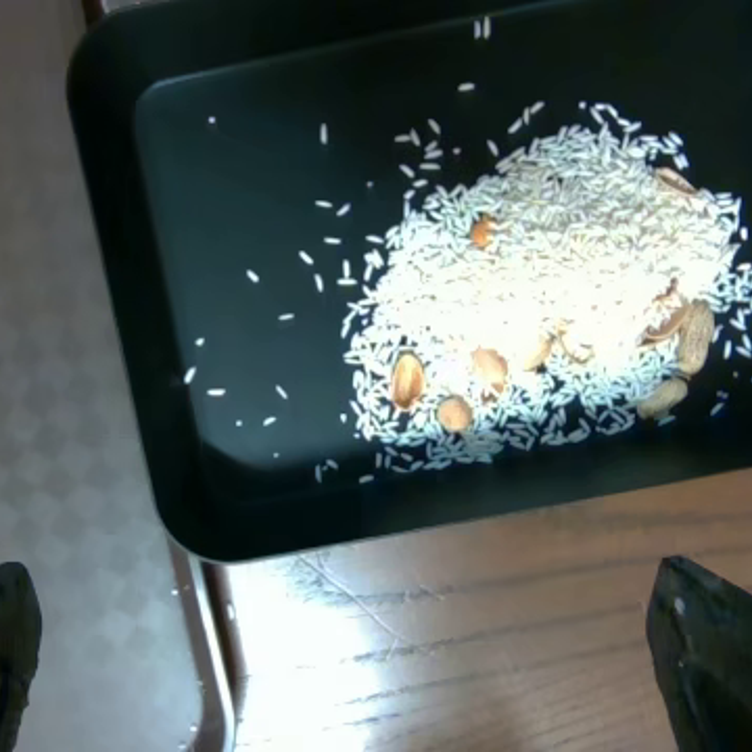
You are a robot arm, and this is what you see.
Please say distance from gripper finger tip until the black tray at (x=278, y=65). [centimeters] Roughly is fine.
22

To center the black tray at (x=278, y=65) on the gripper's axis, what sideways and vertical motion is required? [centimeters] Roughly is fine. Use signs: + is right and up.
-2, 7

